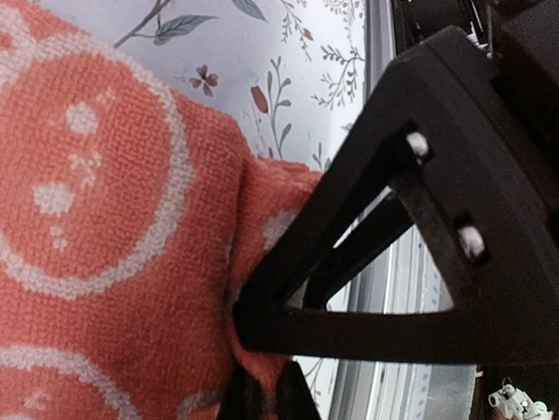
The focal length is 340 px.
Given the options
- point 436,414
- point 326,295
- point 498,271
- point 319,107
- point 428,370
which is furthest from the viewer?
point 436,414

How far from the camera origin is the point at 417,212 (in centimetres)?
6.6

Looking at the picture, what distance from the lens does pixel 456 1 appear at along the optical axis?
10.41 inches

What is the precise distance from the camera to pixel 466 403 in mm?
465

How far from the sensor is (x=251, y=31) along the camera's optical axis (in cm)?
12.1

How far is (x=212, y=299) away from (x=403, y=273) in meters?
0.170

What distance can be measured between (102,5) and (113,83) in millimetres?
37

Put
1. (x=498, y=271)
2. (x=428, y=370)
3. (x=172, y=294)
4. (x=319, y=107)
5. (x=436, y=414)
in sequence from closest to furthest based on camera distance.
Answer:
(x=498, y=271) < (x=172, y=294) < (x=319, y=107) < (x=428, y=370) < (x=436, y=414)

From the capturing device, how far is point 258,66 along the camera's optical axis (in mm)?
122

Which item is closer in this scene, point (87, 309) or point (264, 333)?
point (87, 309)

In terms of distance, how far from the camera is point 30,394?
1.77 inches

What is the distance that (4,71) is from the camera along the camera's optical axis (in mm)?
44

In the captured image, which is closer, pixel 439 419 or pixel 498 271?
pixel 498 271

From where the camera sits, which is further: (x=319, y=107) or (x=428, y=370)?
(x=428, y=370)

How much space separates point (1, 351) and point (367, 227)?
0.099m

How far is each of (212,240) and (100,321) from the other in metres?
0.032

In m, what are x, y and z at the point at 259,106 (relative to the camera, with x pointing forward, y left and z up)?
(0.120, 0.007, 0.038)

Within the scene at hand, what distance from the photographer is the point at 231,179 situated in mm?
83

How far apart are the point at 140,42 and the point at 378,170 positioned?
0.073 meters

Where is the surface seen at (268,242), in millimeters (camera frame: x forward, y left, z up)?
(91, 3, -9)

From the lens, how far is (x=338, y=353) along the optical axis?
0.069m

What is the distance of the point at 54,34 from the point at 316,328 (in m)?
0.084

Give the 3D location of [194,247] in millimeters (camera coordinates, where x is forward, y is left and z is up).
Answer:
(75, 19, -8)
